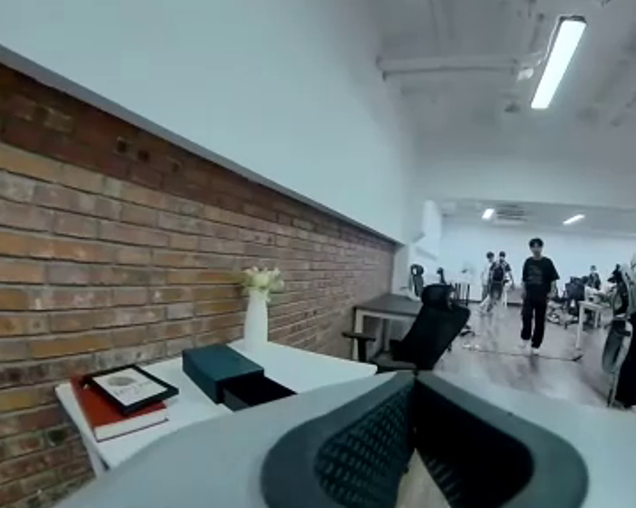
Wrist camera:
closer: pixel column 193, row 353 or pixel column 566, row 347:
pixel column 193, row 353
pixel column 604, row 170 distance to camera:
6.6 feet
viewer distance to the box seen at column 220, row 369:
2.4 feet
